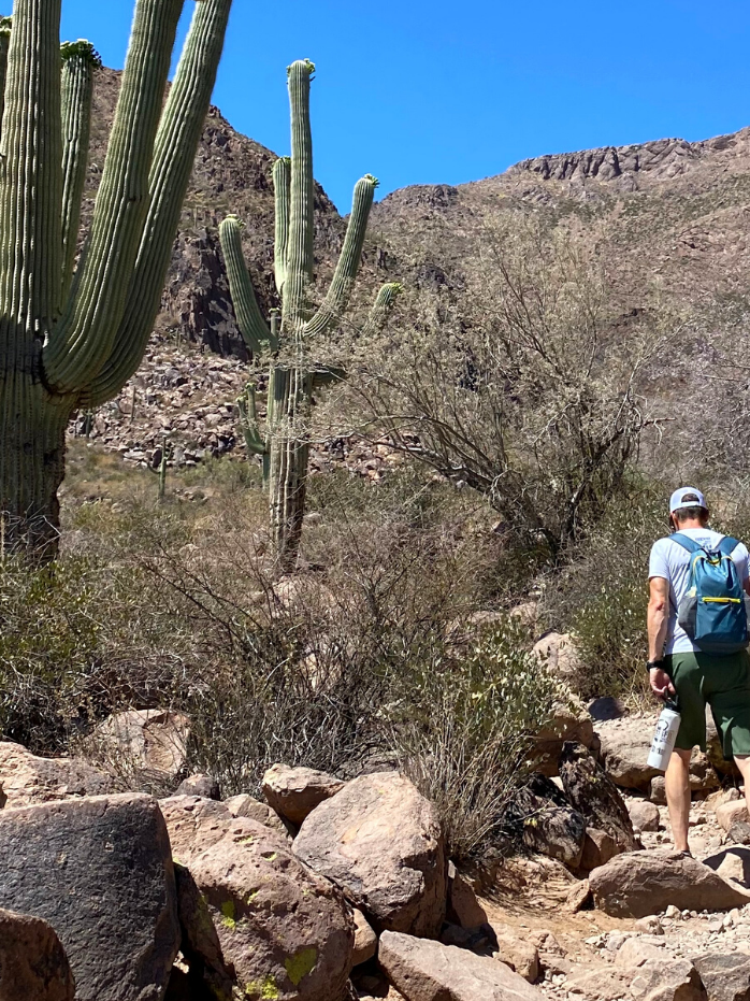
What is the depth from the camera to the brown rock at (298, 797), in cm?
505.9
